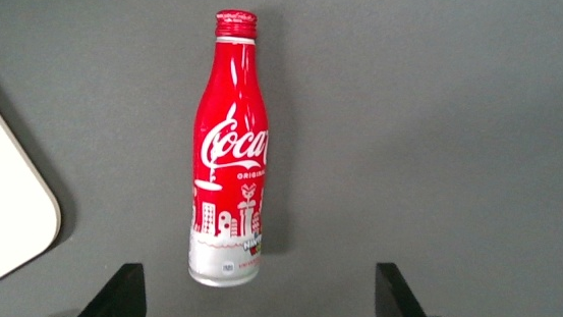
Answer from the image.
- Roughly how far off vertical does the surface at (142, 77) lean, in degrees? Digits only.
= 90
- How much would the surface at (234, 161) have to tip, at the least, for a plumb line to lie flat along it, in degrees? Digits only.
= 71
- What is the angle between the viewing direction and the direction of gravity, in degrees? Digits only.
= 12
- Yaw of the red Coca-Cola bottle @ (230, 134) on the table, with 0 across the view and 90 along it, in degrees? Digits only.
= 86
